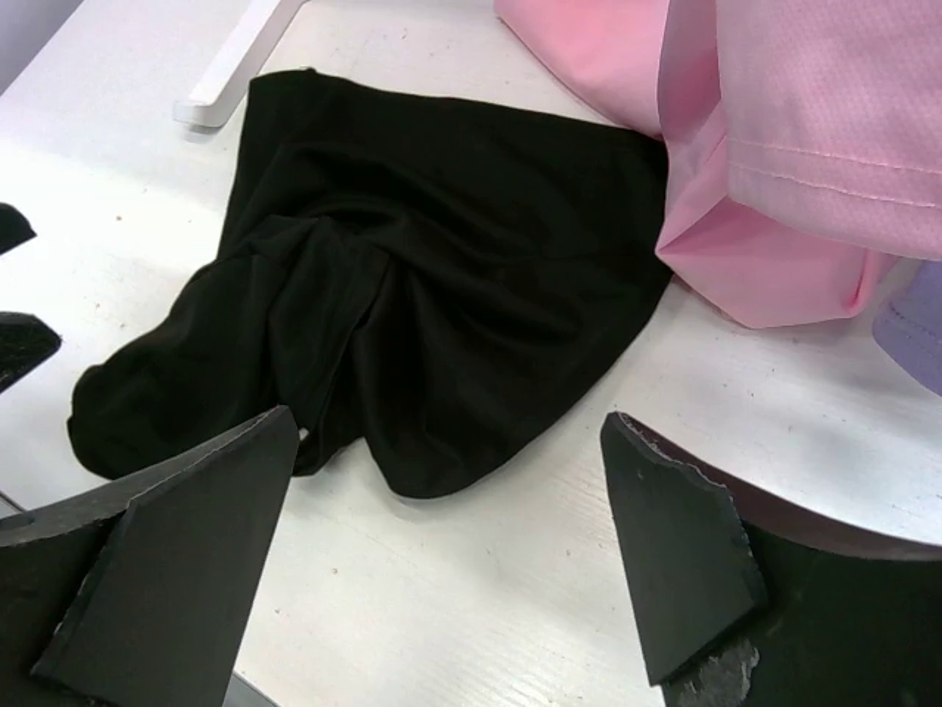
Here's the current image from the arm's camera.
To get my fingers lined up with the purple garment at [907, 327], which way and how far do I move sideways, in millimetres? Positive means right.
+154
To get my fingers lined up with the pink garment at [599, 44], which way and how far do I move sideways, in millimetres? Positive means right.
+89
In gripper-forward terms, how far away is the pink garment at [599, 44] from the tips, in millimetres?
319
